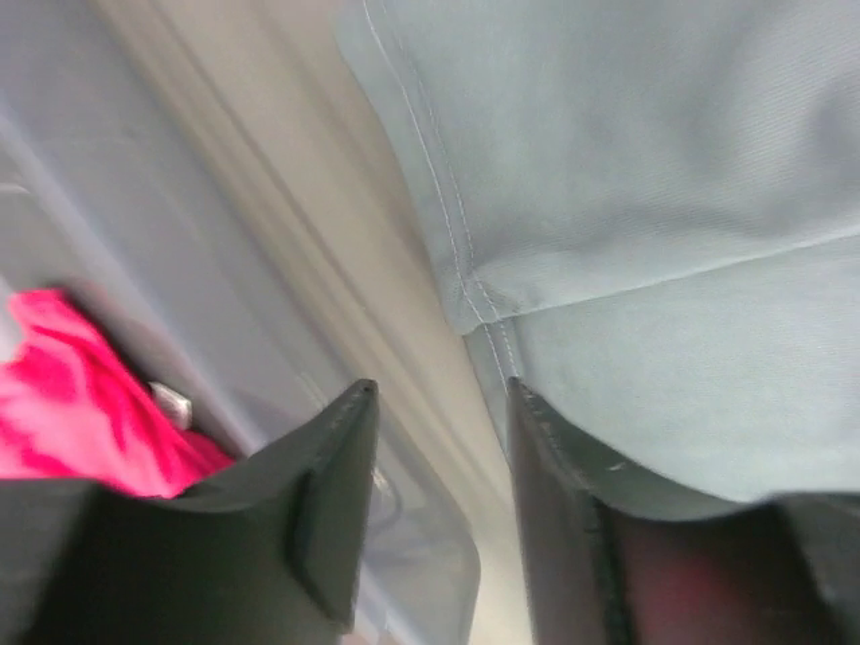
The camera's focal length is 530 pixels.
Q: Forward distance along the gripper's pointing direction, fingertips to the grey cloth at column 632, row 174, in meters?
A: 0.069 m
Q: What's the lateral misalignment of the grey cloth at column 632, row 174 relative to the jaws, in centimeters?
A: 6.3 cm to the right
